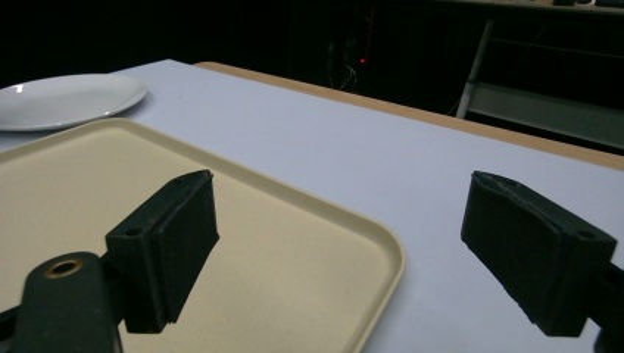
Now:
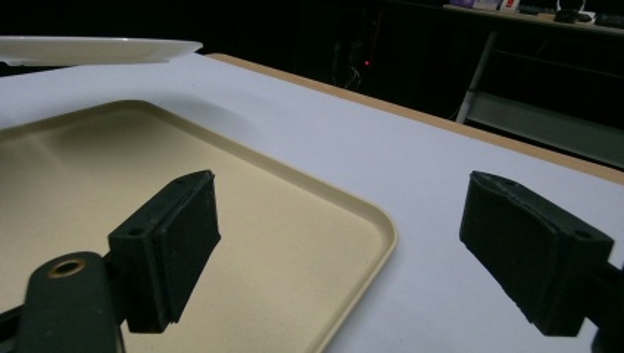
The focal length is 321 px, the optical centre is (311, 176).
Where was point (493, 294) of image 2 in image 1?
[519, 320]
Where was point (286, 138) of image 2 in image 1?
[278, 150]
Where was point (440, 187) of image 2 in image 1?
[448, 193]
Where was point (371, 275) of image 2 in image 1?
[378, 309]
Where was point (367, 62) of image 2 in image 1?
[362, 60]
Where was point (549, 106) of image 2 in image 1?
[552, 93]
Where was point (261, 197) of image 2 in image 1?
[251, 220]
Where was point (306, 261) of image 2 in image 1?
[304, 293]
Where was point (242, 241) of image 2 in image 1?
[230, 274]
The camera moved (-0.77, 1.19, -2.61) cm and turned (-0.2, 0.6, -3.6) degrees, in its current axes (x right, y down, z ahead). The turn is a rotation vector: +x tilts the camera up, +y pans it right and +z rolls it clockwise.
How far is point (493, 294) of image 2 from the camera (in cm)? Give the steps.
Same point in image 1: (519, 320)
Lens distortion: small
Corrected for the turn = (519, 320) rotated by (0.2, -0.6, 3.6) degrees = (505, 330)
Shift in y = 330 - 294 = 36 px
Pixels from centre = 330 - 176 = 154 px
Depth = (focal length * move down - pixels from centre * move ahead) / shift = (321 * 1.19 - 154 * (-2.61)) / 36 = (381.99 - (-401.94)) / 36 = 783.93 / 36 = 21.8 cm
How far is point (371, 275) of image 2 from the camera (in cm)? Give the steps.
Same point in image 1: (378, 309)
Lens distortion: small
Corrected for the turn = (378, 309) rotated by (0.2, -0.6, 3.6) degrees = (366, 311)
Shift in y = 311 - 275 = 36 px
Pixels from centre = 311 - 176 = 135 px
Depth = (focal length * move down - pixels from centre * move ahead) / shift = (321 * 1.19 - 135 * (-2.61)) / 36 = (381.99 - (-352.35)) / 36 = 734.34 / 36 = 20.4 cm
